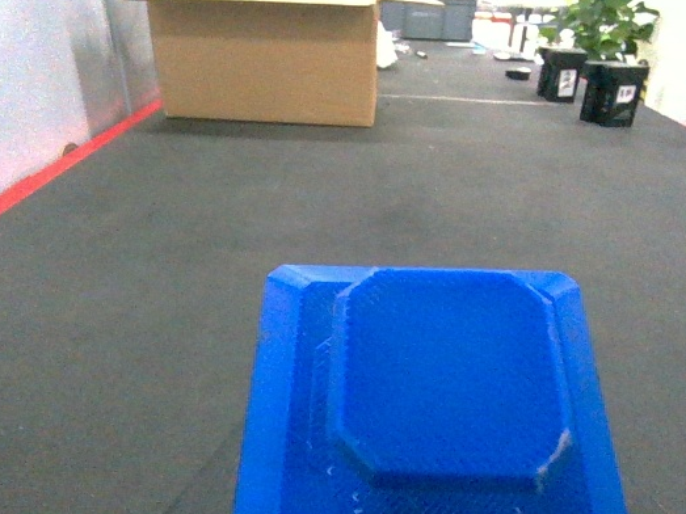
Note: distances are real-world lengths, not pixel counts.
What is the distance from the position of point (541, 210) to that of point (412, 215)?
200mm

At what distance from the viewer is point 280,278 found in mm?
73

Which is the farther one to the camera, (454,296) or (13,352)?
(13,352)

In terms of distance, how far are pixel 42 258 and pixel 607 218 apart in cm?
74.7

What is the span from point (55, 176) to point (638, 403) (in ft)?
2.815

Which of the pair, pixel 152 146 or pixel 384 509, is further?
pixel 152 146

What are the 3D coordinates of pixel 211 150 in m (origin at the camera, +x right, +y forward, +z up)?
(-0.240, 1.000, 0.195)

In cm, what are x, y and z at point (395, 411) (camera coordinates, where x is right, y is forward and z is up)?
(0.6, 6.1, -1.8)

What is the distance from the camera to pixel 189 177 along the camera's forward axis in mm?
869

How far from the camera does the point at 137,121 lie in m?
1.174

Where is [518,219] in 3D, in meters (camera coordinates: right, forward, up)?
(0.250, 0.753, 0.053)

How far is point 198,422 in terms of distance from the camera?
393 mm

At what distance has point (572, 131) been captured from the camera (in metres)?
1.201

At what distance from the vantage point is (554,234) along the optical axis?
713mm

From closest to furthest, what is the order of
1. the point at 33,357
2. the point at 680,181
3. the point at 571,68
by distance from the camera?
the point at 33,357 < the point at 680,181 < the point at 571,68

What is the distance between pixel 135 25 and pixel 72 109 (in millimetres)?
373

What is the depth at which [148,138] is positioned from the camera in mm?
1062

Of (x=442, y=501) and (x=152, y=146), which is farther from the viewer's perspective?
(x=152, y=146)

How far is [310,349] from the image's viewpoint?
0.067 meters

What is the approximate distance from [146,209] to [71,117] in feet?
1.199

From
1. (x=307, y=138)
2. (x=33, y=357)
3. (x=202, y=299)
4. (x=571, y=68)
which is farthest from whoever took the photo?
(x=571, y=68)

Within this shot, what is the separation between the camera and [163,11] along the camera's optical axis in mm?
1081

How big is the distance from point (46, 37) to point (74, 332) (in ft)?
2.142
